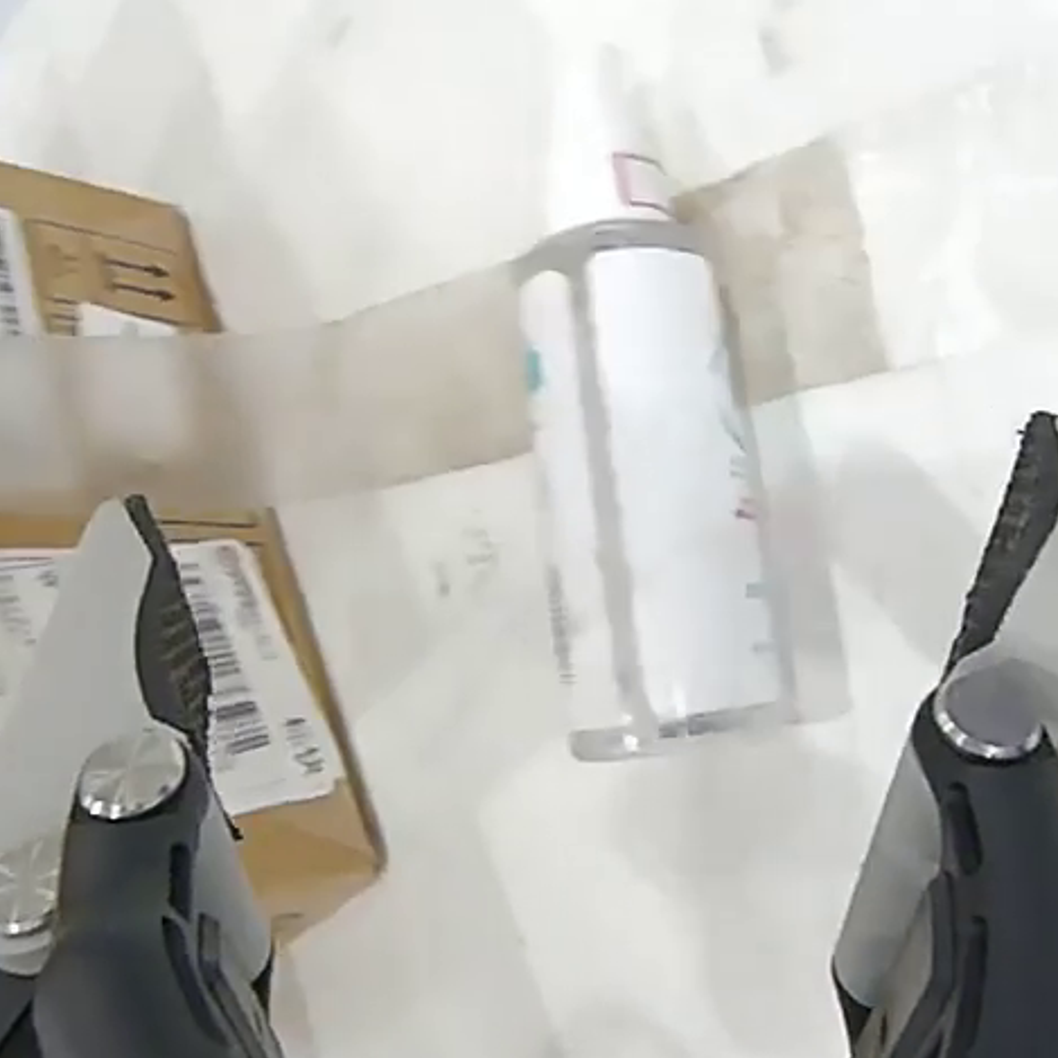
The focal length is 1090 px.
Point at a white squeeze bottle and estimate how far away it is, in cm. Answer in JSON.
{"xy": [668, 646], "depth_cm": 18.1}
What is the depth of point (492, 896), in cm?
26.3
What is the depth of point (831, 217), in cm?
20.5
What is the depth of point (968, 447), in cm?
18.4
